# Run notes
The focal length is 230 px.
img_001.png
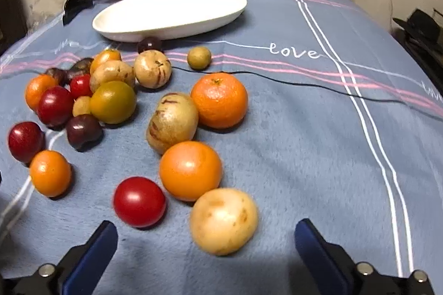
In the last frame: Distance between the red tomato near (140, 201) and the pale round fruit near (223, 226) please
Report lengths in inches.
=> 2.0 inches.
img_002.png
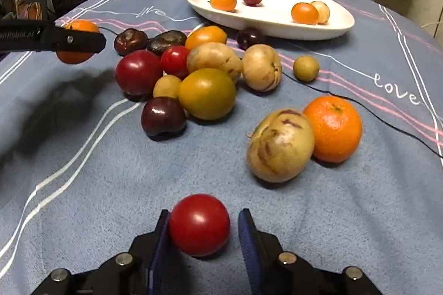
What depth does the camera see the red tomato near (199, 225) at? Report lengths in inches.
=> 3.9 inches.
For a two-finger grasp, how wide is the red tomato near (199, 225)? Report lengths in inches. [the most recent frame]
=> 1.2 inches.
